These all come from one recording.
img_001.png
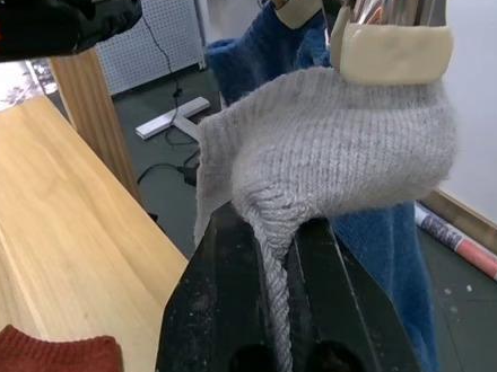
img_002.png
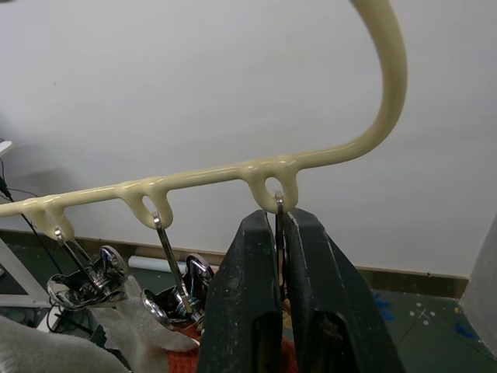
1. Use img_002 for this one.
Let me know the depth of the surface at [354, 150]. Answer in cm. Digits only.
9.0
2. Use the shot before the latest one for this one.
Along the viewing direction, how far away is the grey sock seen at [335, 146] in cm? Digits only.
7.8
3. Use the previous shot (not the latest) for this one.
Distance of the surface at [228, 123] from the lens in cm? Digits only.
9.8
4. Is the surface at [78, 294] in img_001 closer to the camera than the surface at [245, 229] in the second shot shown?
No.
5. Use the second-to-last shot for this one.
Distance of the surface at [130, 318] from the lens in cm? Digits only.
28.4
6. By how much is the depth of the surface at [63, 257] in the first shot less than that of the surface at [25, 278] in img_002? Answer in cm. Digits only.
65.8
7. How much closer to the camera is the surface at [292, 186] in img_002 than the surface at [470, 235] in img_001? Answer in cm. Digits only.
105.2
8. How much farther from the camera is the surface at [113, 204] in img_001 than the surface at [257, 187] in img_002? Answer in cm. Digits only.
26.7
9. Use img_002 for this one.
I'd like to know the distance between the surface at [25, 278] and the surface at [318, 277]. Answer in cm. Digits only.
122.9
